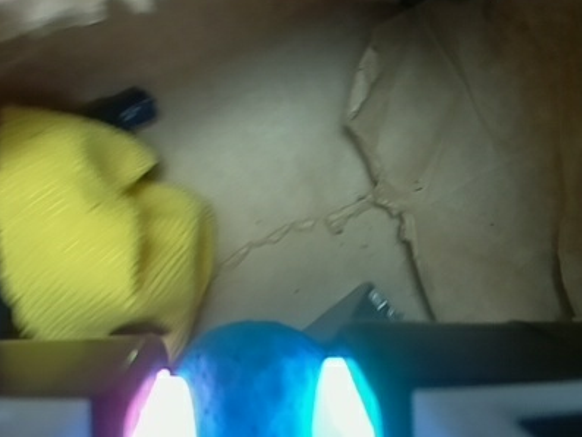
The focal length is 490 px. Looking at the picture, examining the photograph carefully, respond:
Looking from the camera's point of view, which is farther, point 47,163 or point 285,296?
point 285,296

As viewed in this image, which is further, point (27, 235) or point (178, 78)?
point (178, 78)

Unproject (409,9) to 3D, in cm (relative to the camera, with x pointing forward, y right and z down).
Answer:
(21.3, 5.3, -9.2)

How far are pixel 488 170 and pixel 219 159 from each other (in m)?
0.12

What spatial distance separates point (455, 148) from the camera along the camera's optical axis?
0.726 feet

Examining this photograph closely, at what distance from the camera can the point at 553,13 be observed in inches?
6.76

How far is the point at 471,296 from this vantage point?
0.22 m

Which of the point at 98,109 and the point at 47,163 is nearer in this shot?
the point at 47,163

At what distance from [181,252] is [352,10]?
0.13 meters

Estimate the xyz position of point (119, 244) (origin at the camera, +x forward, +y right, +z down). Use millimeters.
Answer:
(129, -47, 7)

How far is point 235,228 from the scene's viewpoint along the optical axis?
21.1cm

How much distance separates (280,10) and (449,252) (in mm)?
126

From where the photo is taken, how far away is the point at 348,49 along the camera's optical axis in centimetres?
21.6

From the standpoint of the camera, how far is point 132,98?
0.635 feet

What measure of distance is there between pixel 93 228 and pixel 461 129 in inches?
6.52

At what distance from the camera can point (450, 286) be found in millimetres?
217

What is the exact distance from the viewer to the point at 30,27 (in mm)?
89

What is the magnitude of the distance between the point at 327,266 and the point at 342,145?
2.10 inches

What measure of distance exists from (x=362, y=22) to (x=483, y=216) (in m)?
0.10

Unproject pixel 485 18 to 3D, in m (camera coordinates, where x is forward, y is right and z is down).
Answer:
(0.203, 0.081, -0.083)

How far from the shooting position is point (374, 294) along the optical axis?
0.701 feet
